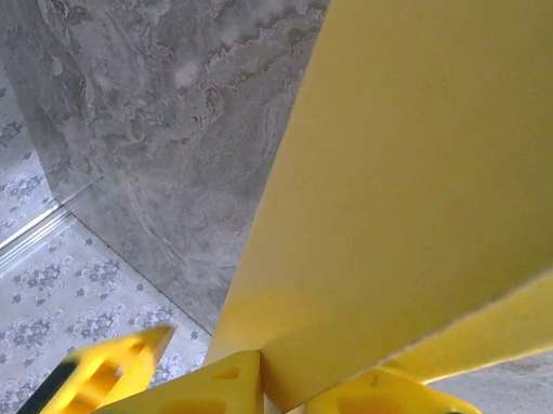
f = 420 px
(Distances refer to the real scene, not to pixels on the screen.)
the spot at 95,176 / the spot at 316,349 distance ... 0.492 m
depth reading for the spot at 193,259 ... 0.479 m
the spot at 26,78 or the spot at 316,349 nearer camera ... the spot at 316,349
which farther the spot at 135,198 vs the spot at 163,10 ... the spot at 135,198
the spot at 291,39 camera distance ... 0.209 m
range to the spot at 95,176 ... 0.503 m
